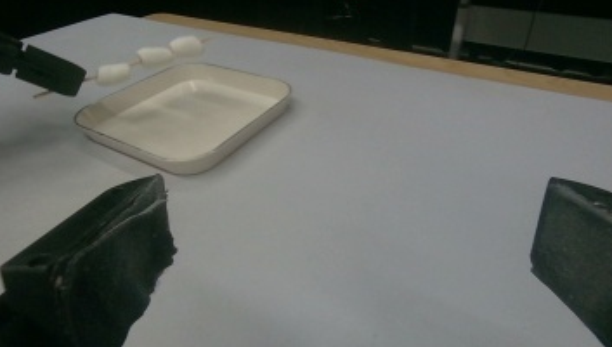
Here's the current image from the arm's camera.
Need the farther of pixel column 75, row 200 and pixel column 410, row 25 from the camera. Pixel column 410, row 25.
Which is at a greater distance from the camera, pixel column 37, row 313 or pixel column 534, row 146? Pixel column 534, row 146.
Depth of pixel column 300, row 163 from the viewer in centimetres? Approx. 28.7 cm.
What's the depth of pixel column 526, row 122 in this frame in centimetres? Approx. 32.6 cm.
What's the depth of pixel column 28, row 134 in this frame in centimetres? Approx. 33.5 cm.
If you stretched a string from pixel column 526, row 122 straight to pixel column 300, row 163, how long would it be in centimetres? Approx. 20.4 cm.
